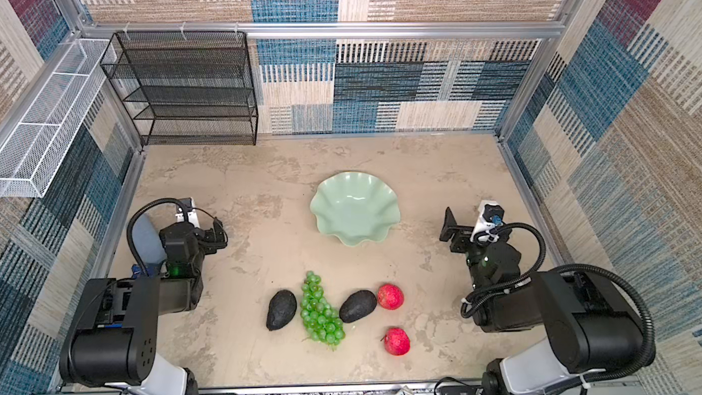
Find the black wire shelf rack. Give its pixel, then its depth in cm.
(178, 87), 112.5 cm
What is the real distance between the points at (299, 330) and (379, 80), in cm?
71.5
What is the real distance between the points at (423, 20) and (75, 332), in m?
0.968
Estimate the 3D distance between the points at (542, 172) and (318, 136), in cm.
66.6
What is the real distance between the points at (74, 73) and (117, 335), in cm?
69.1
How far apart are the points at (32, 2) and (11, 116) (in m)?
0.264
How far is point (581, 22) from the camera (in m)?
0.917
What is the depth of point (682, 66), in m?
0.669
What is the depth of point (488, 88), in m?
1.148
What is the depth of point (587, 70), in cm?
89.7
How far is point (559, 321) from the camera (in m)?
0.483
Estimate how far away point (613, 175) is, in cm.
83.3
